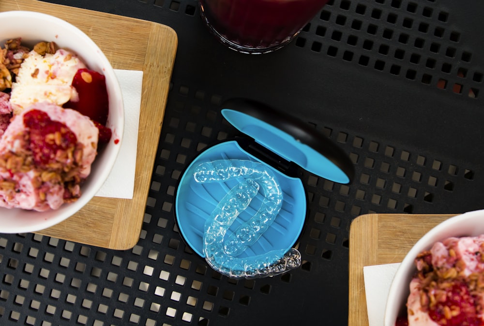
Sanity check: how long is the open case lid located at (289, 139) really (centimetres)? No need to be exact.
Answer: 8 cm
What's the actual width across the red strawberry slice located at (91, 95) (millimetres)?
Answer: 24 mm
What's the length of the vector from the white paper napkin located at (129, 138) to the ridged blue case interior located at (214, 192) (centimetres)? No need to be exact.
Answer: 7 cm
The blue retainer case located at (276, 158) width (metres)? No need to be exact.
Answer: 0.10 m
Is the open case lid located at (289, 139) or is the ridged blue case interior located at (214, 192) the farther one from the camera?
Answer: the ridged blue case interior
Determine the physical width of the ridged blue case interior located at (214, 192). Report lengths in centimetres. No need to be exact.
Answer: 9 cm
